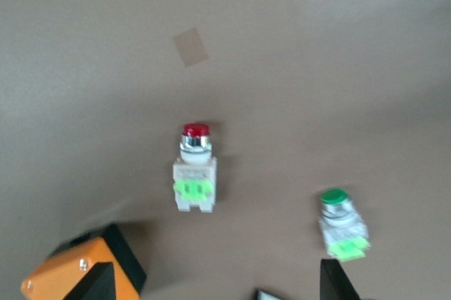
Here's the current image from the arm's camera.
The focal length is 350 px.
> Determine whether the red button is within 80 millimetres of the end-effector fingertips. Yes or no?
no
